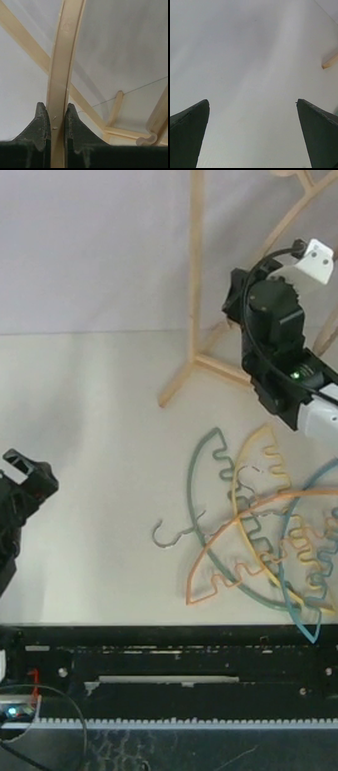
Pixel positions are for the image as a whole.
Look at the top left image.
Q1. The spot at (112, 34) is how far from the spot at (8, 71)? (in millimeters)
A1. Around 285 mm.

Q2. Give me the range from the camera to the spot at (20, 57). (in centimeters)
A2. About 43.8 cm.

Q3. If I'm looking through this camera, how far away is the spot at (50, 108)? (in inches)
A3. Looks like 4.3 in.

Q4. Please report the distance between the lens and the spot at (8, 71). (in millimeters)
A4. 464 mm, roughly.

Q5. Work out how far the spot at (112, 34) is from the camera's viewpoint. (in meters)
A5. Depth: 0.427 m.

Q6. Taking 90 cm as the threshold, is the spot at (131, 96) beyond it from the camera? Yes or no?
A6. No.

